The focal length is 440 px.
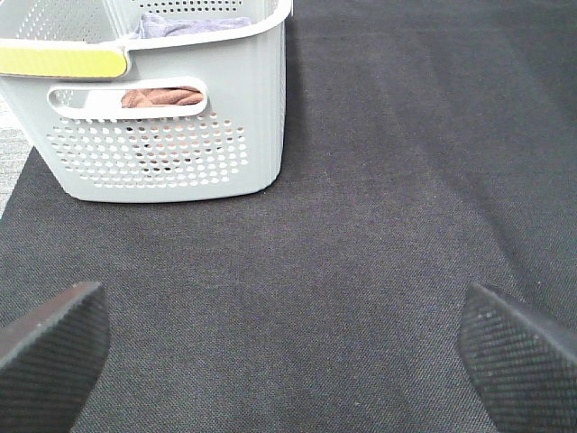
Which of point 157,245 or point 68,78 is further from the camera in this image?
point 157,245

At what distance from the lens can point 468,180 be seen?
1.408 feet

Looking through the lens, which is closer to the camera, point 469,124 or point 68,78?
point 68,78

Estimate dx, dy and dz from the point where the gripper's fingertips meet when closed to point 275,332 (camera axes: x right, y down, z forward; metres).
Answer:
(-0.009, 0.071, 0.218)

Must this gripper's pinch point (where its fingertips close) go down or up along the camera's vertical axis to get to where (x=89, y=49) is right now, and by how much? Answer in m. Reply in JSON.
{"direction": "up", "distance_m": 0.123}

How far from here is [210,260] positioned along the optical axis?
0.381 m

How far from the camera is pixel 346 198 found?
41.9 centimetres

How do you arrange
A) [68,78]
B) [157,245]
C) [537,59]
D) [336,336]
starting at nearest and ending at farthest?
1. [68,78]
2. [336,336]
3. [157,245]
4. [537,59]

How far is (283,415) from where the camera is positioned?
0.303 m

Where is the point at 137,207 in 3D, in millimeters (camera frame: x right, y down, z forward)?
(-141, 10, 422)

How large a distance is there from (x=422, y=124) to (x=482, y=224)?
135 mm

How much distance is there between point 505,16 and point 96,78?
0.559 metres

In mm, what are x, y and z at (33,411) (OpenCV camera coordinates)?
(-48, 40, 84)

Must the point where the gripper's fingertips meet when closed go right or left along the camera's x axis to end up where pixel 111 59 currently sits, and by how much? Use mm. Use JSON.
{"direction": "left", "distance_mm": 110}

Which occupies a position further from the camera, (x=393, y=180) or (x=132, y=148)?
(x=393, y=180)

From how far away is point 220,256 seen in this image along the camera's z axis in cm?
38.3

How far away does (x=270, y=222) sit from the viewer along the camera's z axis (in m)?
0.403

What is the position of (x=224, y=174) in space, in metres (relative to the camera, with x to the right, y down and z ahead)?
(-0.055, -0.020, 0.392)

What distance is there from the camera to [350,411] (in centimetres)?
30.3

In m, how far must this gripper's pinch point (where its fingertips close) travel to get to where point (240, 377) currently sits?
0.224

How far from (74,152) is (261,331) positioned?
0.206 meters

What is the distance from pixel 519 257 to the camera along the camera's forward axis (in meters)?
0.374

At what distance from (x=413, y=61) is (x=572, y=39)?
212mm

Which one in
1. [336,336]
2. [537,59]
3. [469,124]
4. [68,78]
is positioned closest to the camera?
[68,78]

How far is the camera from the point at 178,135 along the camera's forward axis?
0.347m

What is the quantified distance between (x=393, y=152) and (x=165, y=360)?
0.288m

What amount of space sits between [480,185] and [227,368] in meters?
0.283
